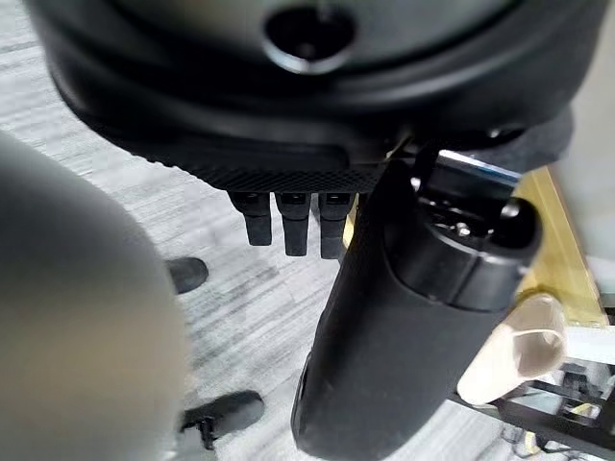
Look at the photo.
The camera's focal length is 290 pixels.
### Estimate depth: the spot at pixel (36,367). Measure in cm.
9.9 cm.

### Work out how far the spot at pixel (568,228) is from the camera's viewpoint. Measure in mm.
440 mm.

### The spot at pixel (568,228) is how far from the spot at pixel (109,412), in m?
0.565 m.

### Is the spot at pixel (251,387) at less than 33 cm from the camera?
No.

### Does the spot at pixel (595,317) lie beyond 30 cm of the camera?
Yes.

